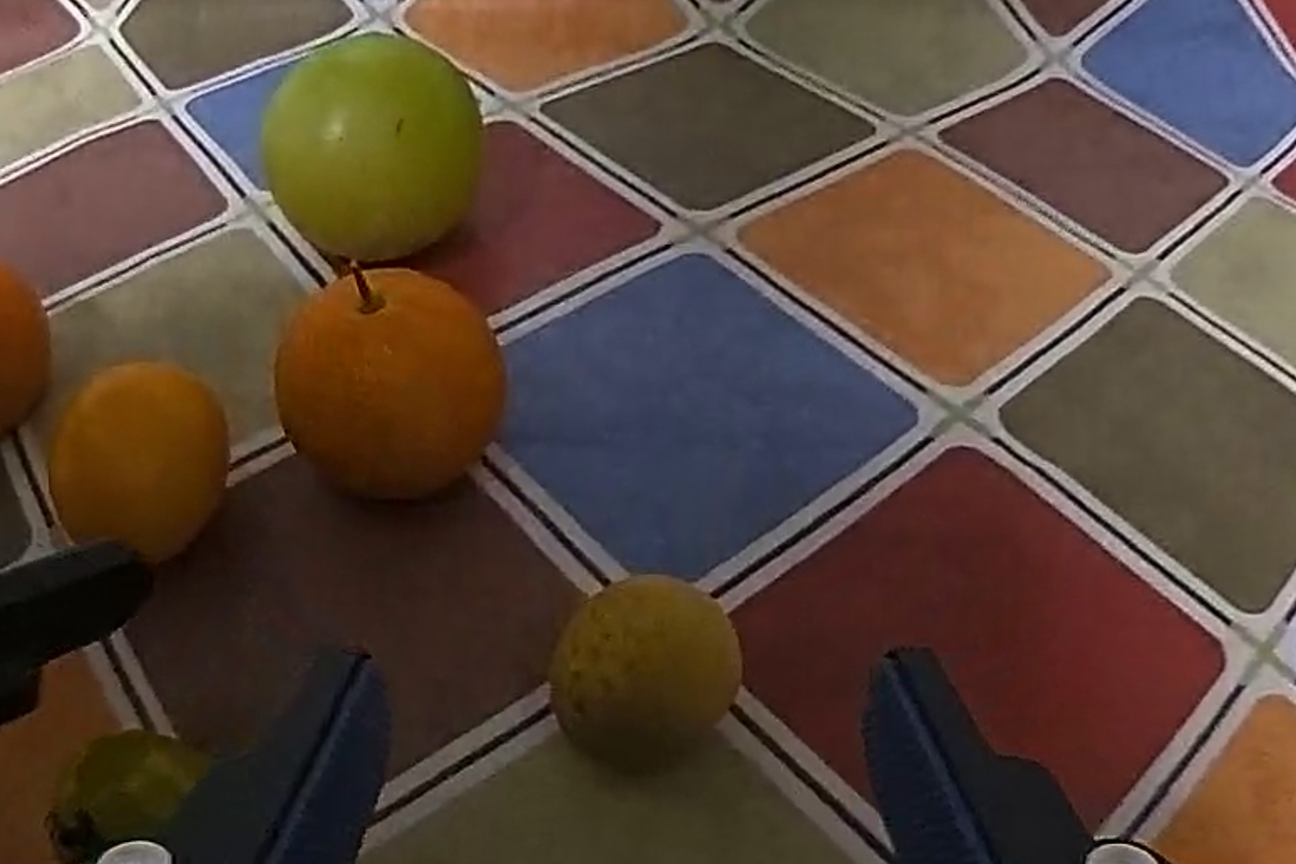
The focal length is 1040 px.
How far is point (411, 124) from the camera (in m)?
0.205
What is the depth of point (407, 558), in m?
0.174
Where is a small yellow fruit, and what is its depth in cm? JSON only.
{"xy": [645, 673], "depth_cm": 13.7}
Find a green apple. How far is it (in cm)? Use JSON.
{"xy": [372, 144], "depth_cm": 20.3}
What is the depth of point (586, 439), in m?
0.193
